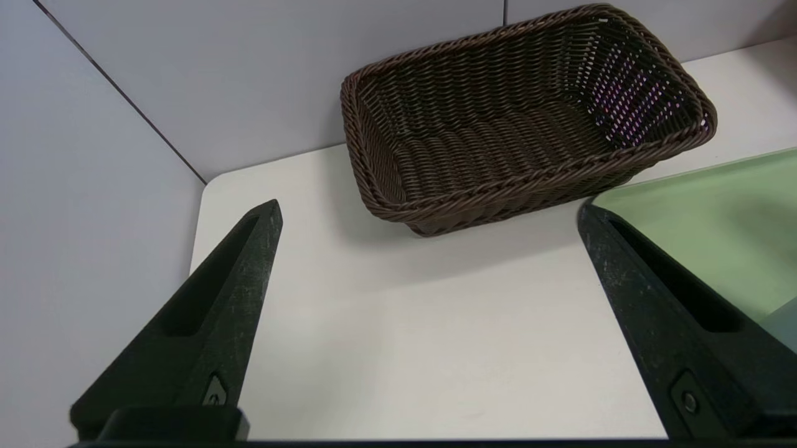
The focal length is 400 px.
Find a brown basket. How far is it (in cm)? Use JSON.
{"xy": [510, 119], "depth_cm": 47.4}
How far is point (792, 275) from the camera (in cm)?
33.3
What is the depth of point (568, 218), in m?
0.403
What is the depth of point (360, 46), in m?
0.415
